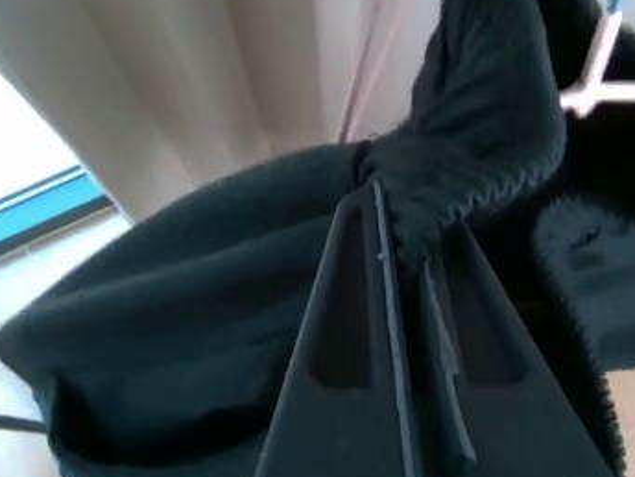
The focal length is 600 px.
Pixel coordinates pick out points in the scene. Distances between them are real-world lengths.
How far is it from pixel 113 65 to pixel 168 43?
0.120m

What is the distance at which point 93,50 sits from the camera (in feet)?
2.652

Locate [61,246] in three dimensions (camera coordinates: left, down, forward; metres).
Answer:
(0.588, 0.018, 1.426)

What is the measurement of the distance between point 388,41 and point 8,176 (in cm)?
87.3

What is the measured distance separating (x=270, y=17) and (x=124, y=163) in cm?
33.4

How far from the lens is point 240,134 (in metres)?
1.108

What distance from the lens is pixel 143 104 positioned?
968 mm

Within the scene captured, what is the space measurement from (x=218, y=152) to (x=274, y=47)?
0.213 m

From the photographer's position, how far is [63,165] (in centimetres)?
139.9

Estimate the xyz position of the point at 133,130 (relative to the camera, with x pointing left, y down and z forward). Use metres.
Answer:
(0.292, -0.173, 0.978)

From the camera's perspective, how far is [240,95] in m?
1.057

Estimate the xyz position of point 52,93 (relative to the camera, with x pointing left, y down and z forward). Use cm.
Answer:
(33.3, -18.3, 77.5)

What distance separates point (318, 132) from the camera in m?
1.180

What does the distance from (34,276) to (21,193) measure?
19.1 centimetres

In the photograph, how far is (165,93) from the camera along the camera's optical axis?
912mm

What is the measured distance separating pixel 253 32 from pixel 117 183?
1.075 ft

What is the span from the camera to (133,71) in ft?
2.878

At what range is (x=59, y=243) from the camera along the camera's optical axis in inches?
56.30
